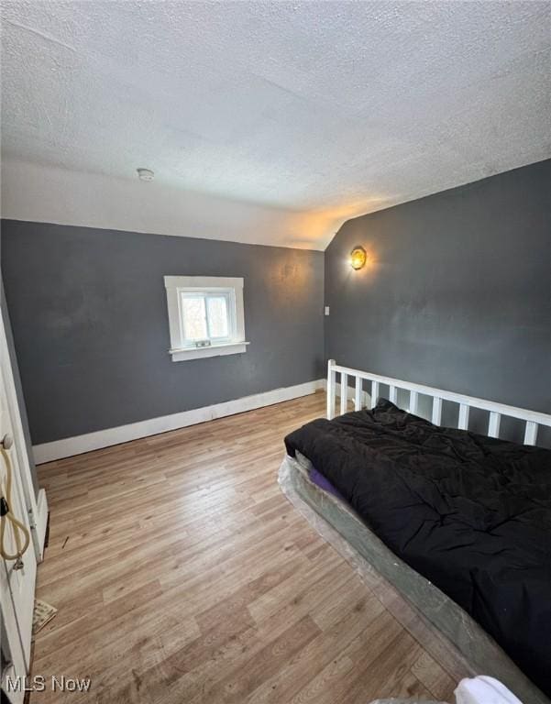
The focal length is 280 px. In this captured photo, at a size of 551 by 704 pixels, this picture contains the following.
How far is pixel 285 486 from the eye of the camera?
216cm

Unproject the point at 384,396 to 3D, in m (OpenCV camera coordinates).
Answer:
(1.32, 0.54, 3.41)

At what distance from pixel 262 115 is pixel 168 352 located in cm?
226

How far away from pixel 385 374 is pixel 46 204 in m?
3.64

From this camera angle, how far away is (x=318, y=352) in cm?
422

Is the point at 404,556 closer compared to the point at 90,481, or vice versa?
the point at 404,556

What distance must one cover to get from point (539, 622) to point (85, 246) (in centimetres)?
350

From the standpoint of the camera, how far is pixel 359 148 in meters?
1.87

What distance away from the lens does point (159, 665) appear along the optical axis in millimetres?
1124

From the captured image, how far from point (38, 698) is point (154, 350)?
236 cm

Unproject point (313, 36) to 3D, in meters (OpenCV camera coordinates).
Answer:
(0.14, -1.17, 1.05)

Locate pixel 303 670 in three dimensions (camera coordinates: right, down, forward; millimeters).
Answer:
(107, 1240, 1099)

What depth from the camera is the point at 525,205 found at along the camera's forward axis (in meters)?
2.16

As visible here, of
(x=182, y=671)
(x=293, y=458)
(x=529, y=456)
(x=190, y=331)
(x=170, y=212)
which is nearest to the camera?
(x=182, y=671)

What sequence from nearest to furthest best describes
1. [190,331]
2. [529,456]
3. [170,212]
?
[529,456], [170,212], [190,331]

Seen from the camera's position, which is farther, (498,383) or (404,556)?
(498,383)

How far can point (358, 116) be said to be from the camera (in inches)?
60.3

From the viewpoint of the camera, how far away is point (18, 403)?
1.63m

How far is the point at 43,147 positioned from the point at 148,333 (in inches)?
62.8

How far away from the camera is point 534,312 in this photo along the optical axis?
2.18m

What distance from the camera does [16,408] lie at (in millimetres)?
1519

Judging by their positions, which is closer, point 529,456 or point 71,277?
point 529,456

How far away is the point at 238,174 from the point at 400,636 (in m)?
2.90
